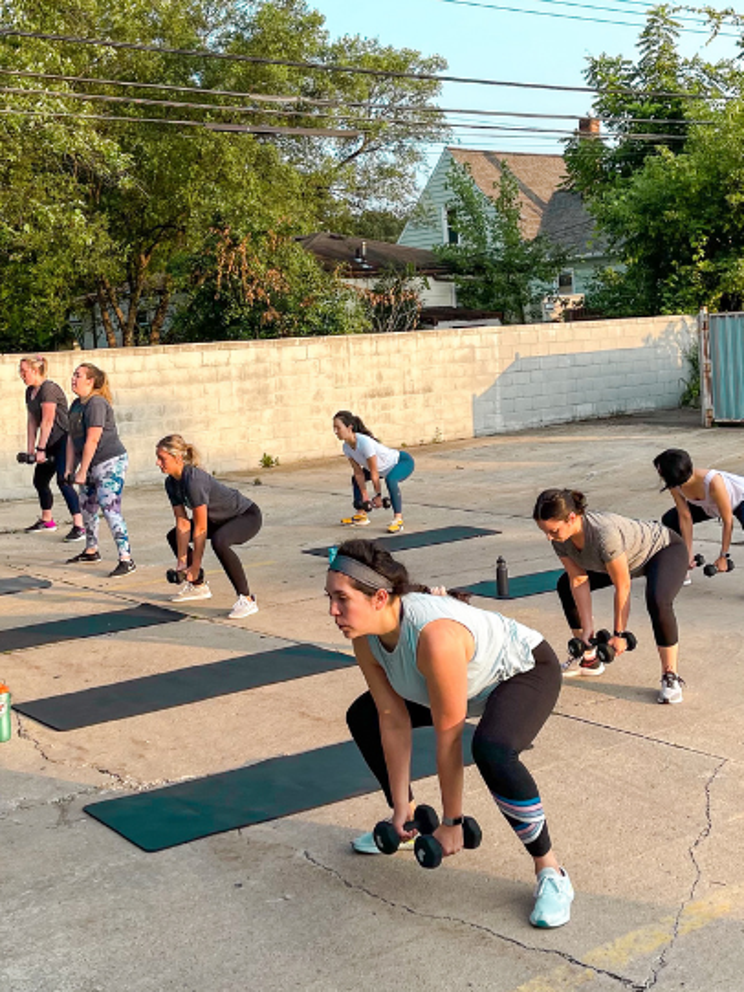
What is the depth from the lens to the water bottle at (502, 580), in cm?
944.5
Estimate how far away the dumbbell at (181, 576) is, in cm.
886.7
